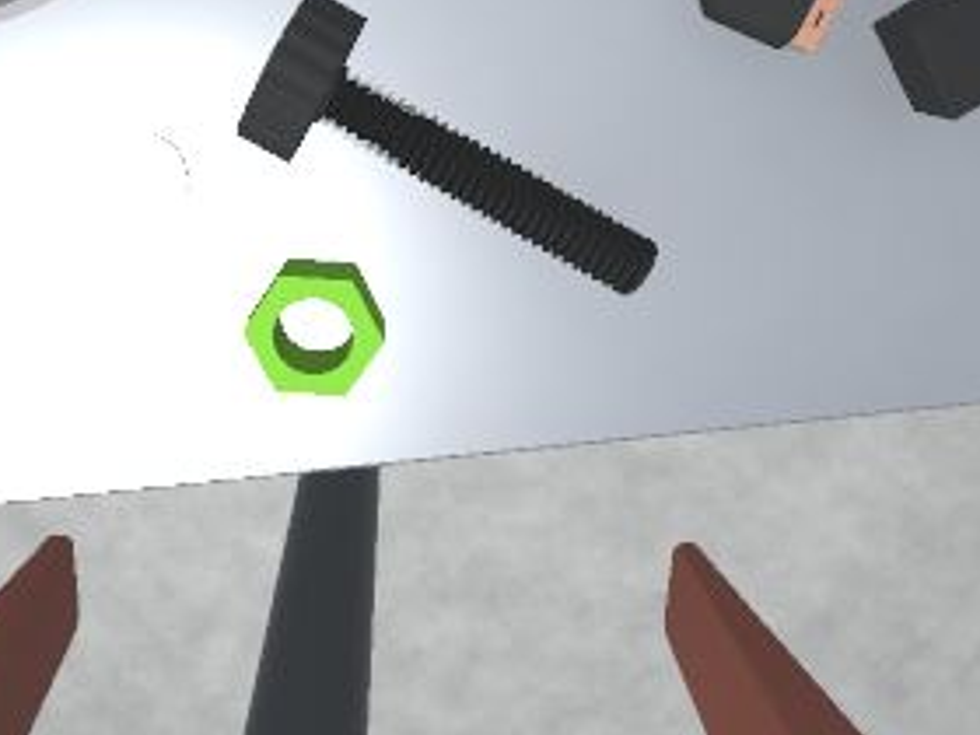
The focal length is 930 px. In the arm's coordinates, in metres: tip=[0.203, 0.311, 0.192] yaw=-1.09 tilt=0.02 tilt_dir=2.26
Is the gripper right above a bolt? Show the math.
Bolt: pixel (425, 148)
Going straight down, the gripper lands at: (388, 293)
Gap right in the image ≈ 0.008 m
Gap up in the image ≈ 0.044 m
Image right, in the arm's axes = (cos(yaw), sin(yaw)) = (cos(-1.09), sin(-1.09)) = (0.462, -0.887)
Image up, in the arm's axes = (-sin(yaw), cos(yaw)) = (0.887, 0.462)
Move = gap right * image right + gap up * image up = 0.008 * (0.462, -0.887) + 0.044 * (0.887, 0.462) = (0.043, 0.013) m
Target = tip + move = (0.203, 0.311) + (0.043, 0.013) = (0.246, 0.324) m
Distance to move = sqrt(0.043^2 + 0.013^2) = 0.045 m
Lined up (within 0.02 m)? 0.045 >= 0.02, so no
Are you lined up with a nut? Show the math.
Nut: pixel (302, 362)
Going straight down, the gripper lands at: (388, 293)
Gap right in the image ≈ -0.022 m
Gap up in the image ≈ -0.017 m
Image right, in the arm's axes = (cos(yaw), sin(yaw)) = (cos(-1.09), sin(-1.09)) = (0.462, -0.887)
Image up, in the arm's axes = (-sin(yaw), cos(yaw)) = (0.887, 0.462)
Move = gap right * image right + gap up * image up = -0.022 * (0.462, -0.887) + (-0.017) * (0.887, 0.462) = (-0.025, 0.012) m
Target = tip + move = (0.203, 0.311) + (-0.025, 0.012) = (0.178, 0.323) m
Distance to move = sqrt((-0.025)^2 + 0.012^2) = 0.028 m
Lined up (within 0.02 m)? 0.028 >= 0.02, so no
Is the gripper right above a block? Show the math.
Block: pixel (957, 47)
Going straight down, the gripper lands at: (388, 293)
Gap right in the image ≈ 0.130 m
Gap up in the image ≈ 0.068 m
Image right, in the arm's axes = (cos(yaw), sin(yaw)) = (cos(-1.09), sin(-1.09)) = (0.462, -0.887)
Image up, in the arm's axes = (-sin(yaw), cos(yaw)) = (0.887, 0.462)
Move = gap right * image right + gap up * image up = 0.130 * (0.462, -0.887) + 0.068 * (0.887, 0.462) = (0.120, -0.084) m
Target = tip + move = (0.203, 0.311) + (0.120, -0.084) = (0.323, 0.227) m
Distance to move = sqrt(0.120^2 + (-0.084)^2) = 0.146 m
Lined up (within 0.02 m)? 0.146 >= 0.02, so no
